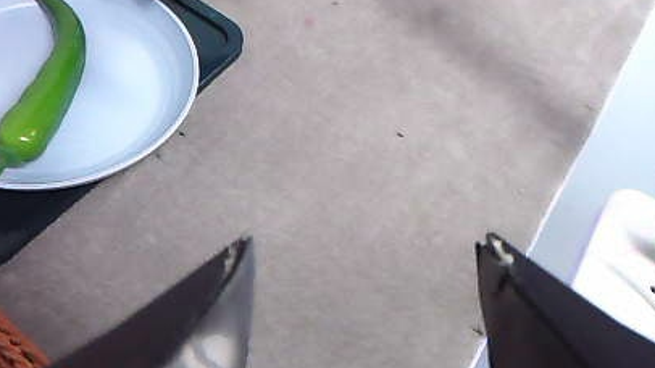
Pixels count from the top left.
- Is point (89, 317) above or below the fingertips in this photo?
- Below.
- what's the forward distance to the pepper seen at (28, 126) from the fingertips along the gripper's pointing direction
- 12.7 inches.
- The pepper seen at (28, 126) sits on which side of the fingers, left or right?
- Left.
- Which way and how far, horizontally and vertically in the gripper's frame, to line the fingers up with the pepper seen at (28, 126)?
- 8.6 inches left, 4.0 inches down.
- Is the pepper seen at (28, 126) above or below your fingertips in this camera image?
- Above.
